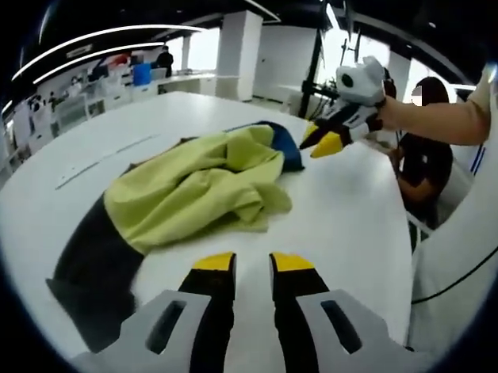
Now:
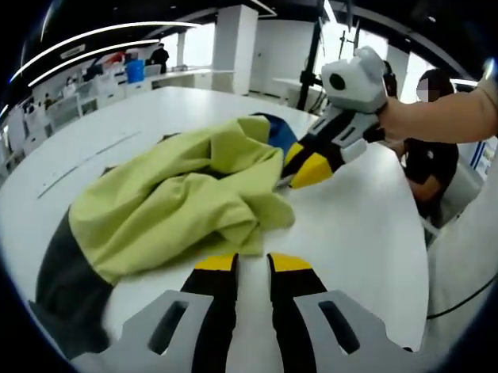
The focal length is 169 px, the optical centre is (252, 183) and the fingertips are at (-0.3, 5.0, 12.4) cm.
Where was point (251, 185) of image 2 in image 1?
[259, 178]
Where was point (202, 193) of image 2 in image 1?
[222, 183]
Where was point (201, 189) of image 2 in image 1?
[221, 180]
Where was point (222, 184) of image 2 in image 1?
[237, 177]
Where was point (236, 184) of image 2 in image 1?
[248, 178]
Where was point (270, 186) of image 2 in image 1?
[273, 179]
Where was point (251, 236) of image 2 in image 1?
[257, 217]
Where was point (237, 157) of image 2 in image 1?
[248, 158]
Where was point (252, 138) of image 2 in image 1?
[259, 143]
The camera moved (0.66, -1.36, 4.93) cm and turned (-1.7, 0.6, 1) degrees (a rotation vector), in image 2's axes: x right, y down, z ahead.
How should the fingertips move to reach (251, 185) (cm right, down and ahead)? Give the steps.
Match in image 1: (259, 178)
Lens distortion: small
Corrected for the turn = (259, 178) rotated by (1.7, -0.6, -1) degrees = (257, 173)
Shift in y = 173 - 185 = -12 px
Pixels from centre = 173 - 183 = -10 px
Depth = (focal length · move down - pixels from centre · move ahead) / shift = (169 · (-1.36) - (-10) · 4.93) / (-12) = (-229.84 - (-49.3)) / (-12) = -180.54 / (-12) = 15.0 cm
Right of the camera = (x - centre x) · depth / focal length = (251 - 252) · 15.0 / 169 = -0.1 cm
Down from the camera = (y - centre y) · depth / focal length = (185 - 183) · 15.0 / 169 = 0.2 cm
Offset = (right, down, depth) - fingertips = (-0.1, 0.2, 15.0) - (-0.3, 5.0, 12.4) = (0.2, -4.8, 2.6) cm
If I closed now, would that point be between the fingertips? no
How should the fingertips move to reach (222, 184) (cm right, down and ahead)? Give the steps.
Match in image 1: (237, 177)
Lens distortion: small
Corrected for the turn = (237, 177) rotated by (1.7, -0.6, -1) degrees = (235, 172)
Shift in x = 235 - 222 = 13 px
Pixels from centre = 235 - 252 = -17 px
Depth = (focal length · move right - pixels from centre · move ahead) / shift = (169 · 0.66 - (-17) · 4.93) / 13 = (111.54 - (-83.81)) / 13 = 195.35 / 13 = 15.0 cm
Right of the camera = (x - centre x) · depth / focal length = (222 - 252) · 15.0 / 169 = -2.7 cm
Down from the camera = (y - centre y) · depth / focal length = (184 - 183) · 15.0 / 169 = 0.1 cm
Offset = (right, down, depth) - fingertips = (-2.7, 0.1, 15.0) - (-0.3, 5.0, 12.4) = (-2.4, -4.9, 2.6) cm
If I closed now, would that point be between the fingertips? no
